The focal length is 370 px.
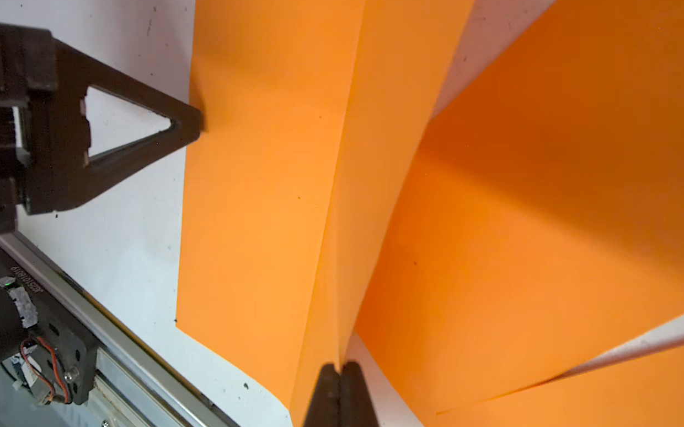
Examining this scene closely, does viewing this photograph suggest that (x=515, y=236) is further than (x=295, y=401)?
No

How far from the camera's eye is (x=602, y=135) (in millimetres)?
134

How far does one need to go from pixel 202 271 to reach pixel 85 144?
4.24 inches

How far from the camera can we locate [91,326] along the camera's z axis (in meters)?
0.333

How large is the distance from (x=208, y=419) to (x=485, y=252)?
9.36 inches

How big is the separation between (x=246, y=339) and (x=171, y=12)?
193 millimetres

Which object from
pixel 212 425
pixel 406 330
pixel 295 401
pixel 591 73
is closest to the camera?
pixel 591 73

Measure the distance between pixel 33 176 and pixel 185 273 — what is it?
0.389 feet

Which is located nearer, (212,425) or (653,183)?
(653,183)

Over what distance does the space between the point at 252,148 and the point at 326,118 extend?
0.051 meters

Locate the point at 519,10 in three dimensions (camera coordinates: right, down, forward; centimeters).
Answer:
(6.9, -7.3, 13.4)

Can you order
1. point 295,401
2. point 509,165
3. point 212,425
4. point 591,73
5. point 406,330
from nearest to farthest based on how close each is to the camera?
point 591,73, point 509,165, point 406,330, point 295,401, point 212,425

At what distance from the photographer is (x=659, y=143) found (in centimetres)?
12.7

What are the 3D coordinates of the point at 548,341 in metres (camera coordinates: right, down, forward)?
(0.088, 0.050, 0.162)

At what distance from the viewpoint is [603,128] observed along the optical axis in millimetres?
133

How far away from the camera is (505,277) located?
16.3 centimetres

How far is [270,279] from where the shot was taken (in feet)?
0.743

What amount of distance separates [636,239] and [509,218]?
0.145 ft

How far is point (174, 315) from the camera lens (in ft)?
0.913

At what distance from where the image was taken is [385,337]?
0.198m

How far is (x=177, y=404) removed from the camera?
299 mm

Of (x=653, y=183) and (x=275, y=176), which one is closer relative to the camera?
(x=653, y=183)

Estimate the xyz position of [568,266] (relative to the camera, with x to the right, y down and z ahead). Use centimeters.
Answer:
(9.2, 1.9, 15.1)
